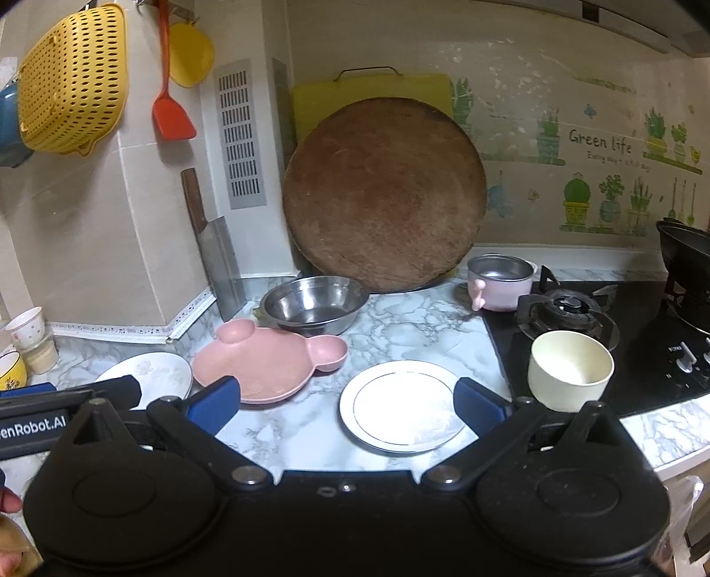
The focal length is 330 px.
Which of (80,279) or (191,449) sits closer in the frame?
(191,449)

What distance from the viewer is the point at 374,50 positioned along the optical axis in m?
0.562

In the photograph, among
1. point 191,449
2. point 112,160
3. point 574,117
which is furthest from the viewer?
point 574,117

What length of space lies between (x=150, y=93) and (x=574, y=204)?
0.912 meters

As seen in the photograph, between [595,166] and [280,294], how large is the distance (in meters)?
0.793

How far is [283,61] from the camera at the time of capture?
55.8 centimetres

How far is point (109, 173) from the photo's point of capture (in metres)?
0.365

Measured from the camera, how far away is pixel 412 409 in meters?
0.383

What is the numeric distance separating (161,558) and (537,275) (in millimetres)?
820

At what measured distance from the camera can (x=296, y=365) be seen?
0.476 meters

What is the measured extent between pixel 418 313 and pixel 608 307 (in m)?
0.380

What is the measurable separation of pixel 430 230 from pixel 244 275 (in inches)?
15.61

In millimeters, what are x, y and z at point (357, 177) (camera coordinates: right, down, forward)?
(17, -221, 562)

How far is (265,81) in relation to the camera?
50.3 cm

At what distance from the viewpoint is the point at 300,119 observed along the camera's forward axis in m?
0.619

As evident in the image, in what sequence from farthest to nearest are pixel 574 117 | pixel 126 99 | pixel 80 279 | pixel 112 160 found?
pixel 574 117 → pixel 80 279 → pixel 112 160 → pixel 126 99

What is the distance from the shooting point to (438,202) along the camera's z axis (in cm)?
57.8

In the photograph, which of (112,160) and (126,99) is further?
(112,160)

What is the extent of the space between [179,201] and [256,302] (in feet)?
0.925

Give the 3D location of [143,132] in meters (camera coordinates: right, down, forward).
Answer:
(-0.314, -0.261, 0.388)

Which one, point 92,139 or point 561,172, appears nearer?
point 92,139

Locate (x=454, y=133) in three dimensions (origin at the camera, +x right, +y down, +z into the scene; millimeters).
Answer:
(188, -298, 511)

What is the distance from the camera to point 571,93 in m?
0.522
